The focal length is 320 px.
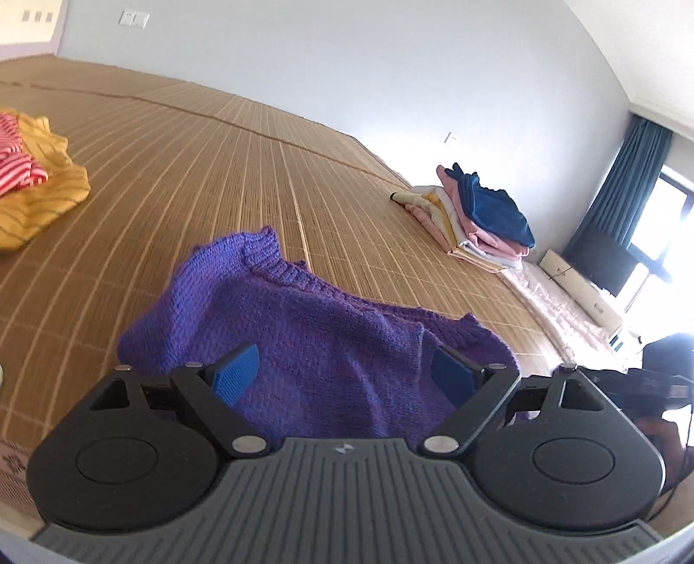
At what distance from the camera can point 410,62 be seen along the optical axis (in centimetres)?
158.6

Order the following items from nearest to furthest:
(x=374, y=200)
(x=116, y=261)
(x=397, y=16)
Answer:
(x=116, y=261), (x=374, y=200), (x=397, y=16)

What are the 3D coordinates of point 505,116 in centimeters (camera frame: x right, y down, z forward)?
(113.2, -110.6, 191.2)

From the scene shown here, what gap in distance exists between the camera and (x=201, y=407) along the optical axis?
0.07 metres

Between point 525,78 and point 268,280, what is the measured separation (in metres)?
2.45

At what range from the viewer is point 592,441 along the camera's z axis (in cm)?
4.8

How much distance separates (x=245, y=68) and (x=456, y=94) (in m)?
1.28

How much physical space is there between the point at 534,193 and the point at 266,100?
7.148 ft

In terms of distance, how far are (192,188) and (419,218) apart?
1.629ft

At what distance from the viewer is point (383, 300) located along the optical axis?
1.200ft

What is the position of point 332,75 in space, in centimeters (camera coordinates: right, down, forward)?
(-7.7, -108.3, 155.0)

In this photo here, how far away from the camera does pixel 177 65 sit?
4.213 ft

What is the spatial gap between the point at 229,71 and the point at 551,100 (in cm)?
229.0

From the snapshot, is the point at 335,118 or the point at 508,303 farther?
the point at 335,118

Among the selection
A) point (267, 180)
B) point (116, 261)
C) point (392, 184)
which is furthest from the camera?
point (392, 184)

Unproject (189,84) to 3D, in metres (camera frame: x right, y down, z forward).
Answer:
(-0.720, -0.859, 1.178)

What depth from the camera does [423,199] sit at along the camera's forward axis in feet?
2.38

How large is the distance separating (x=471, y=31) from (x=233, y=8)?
141.7 centimetres

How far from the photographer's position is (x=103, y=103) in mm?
518

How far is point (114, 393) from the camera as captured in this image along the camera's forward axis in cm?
7.2

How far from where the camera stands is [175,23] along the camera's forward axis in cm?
113.3

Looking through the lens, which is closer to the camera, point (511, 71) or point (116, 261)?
point (116, 261)

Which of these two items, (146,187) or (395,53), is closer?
(146,187)
